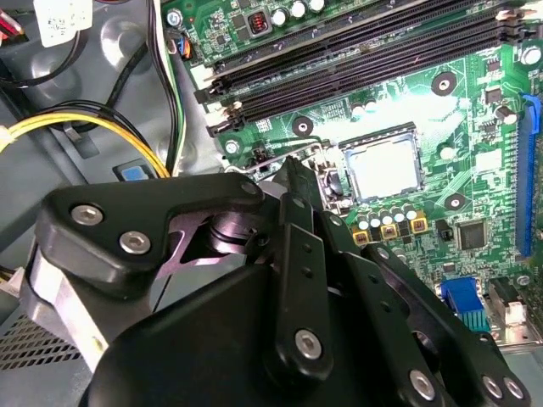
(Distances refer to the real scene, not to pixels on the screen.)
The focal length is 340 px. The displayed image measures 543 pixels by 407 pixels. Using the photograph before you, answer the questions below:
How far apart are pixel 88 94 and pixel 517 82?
0.779 feet

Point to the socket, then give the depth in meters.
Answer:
(373, 138), 0.187 meters

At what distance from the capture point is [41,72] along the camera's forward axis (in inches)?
7.88

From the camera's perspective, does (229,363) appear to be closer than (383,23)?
Yes

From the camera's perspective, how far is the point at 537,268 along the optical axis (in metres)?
0.203

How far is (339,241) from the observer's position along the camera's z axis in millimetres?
116

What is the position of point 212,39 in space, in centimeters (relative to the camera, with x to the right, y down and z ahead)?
(-3.0, -8.2, 17.0)

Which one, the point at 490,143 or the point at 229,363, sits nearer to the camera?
the point at 229,363

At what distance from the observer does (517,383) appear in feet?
0.280

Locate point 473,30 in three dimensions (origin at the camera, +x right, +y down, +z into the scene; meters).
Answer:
(0.092, -0.078, 0.152)

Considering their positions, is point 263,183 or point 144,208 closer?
point 144,208

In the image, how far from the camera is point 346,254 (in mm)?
104

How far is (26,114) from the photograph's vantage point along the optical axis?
0.206 m

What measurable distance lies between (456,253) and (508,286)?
43 mm

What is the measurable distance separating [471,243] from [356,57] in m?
0.145

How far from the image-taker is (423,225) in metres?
0.210

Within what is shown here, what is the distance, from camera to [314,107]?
0.604 ft

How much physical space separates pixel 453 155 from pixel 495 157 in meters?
0.023
